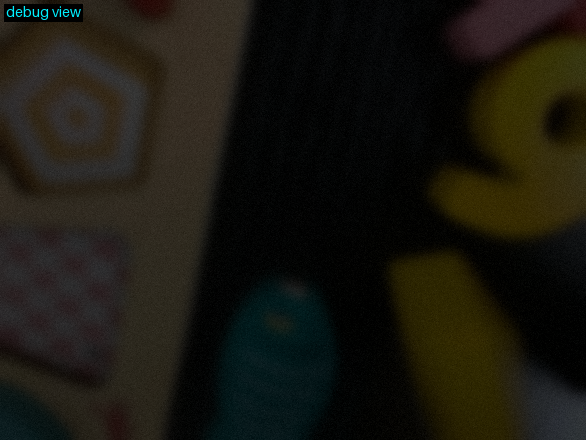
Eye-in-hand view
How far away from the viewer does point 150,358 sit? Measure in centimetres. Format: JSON {"result_cm": 9.7}
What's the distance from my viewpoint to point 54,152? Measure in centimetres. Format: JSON {"result_cm": 8.9}
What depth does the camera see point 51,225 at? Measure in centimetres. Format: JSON {"result_cm": 9.0}
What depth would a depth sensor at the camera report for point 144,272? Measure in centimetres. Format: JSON {"result_cm": 9.3}
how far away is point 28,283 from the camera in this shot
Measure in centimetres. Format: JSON {"result_cm": 9.2}
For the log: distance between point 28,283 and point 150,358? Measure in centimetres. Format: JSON {"result_cm": 2.4}
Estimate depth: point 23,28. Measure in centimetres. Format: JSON {"result_cm": 8.5}
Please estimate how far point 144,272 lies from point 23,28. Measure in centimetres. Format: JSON {"result_cm": 4.2}
